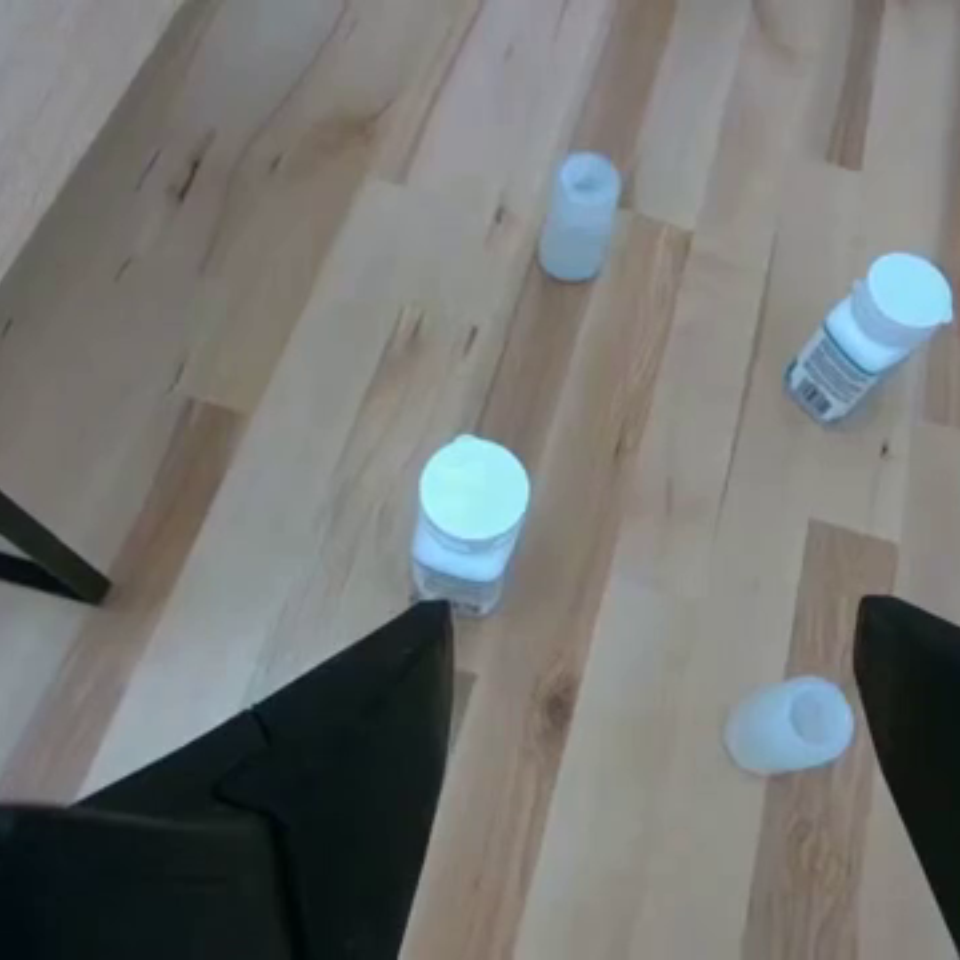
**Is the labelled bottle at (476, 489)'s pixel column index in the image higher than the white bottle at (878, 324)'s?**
No

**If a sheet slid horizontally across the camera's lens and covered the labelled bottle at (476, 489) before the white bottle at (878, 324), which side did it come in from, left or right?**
Left

